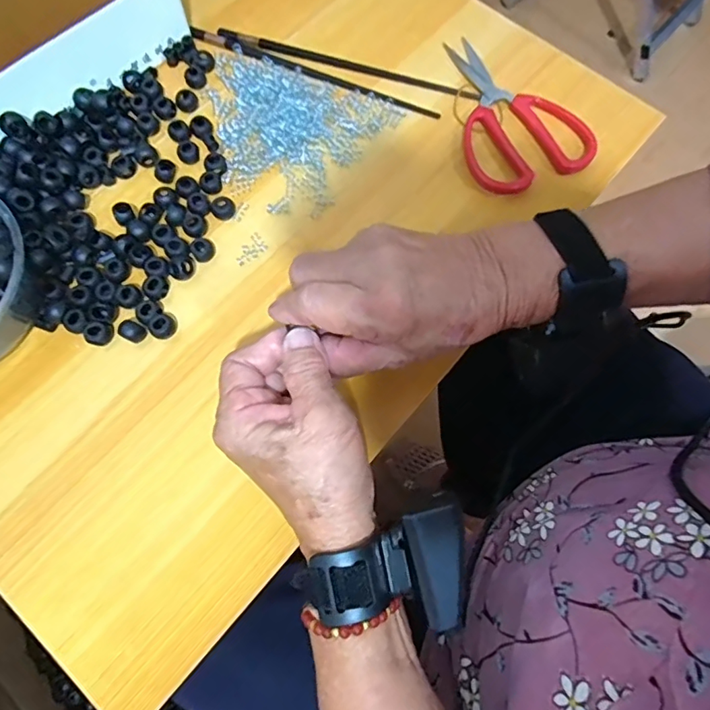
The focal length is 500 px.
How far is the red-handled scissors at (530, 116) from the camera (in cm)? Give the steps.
Edge pixels: (444, 46), (596, 153)
Physical size parallel to the image plane ≈ 15.6 cm
Size in the image = √((596 − 444)² + (153 − 46)²) = 186 px
Depth = focal length × physical size / size in the image = 500 × 15.6 / 186 = 41.9 cm
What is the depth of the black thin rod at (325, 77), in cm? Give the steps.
Edge pixels: (190, 30), (438, 113)
Physical size parallel to the image plane ≈ 22.4 cm
Size in the image = √((438 − 190)² + (113 − 30)²) = 262 px
Depth = focal length × physical size / size in the image = 500 × 22.4 / 262 = 42.7 cm
